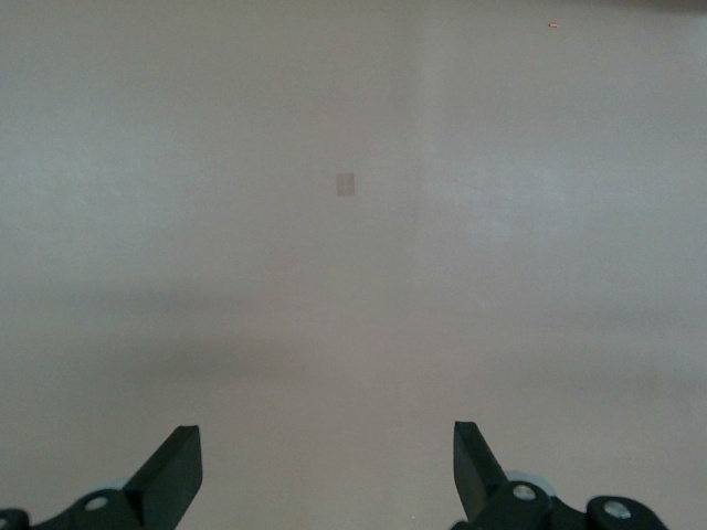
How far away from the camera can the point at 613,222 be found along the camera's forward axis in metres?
0.58

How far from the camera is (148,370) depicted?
568 mm

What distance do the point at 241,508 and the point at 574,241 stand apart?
0.59 metres

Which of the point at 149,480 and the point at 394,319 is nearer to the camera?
the point at 149,480

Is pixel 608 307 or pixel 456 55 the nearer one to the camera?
pixel 456 55

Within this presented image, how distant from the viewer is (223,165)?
0.55 m

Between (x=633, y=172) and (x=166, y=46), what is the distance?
63.1 centimetres

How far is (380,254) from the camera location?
56.8 centimetres

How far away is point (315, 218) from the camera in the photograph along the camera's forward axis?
0.56 meters

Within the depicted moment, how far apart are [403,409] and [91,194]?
499 mm

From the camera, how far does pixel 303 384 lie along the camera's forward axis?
58.0 centimetres

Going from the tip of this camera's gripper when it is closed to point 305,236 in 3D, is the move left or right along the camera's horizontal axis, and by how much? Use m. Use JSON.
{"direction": "left", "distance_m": 0.057}

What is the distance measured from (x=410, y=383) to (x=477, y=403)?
0.10m

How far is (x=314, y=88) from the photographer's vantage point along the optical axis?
1.787ft

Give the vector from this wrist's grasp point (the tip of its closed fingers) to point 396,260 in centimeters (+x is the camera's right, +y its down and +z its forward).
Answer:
(6.2, -7.5, 40.5)

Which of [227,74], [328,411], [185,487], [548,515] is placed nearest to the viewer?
[548,515]

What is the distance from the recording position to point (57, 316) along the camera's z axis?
1.822 ft

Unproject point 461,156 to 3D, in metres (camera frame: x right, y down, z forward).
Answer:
(0.137, -0.149, 0.561)

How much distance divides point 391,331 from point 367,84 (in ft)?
1.06

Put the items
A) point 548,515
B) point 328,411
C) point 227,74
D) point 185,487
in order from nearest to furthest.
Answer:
point 548,515, point 185,487, point 227,74, point 328,411

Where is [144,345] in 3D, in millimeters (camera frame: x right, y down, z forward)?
(-282, 100, 565)

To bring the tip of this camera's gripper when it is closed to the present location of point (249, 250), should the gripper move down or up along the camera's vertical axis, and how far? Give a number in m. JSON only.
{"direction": "up", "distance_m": 0.088}

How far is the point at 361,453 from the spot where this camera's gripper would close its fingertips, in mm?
470

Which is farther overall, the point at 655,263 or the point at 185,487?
the point at 655,263

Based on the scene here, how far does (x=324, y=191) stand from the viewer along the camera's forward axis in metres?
0.56

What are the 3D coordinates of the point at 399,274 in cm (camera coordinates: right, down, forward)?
(5.6, 0.6, 57.1)

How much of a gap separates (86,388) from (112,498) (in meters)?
0.56
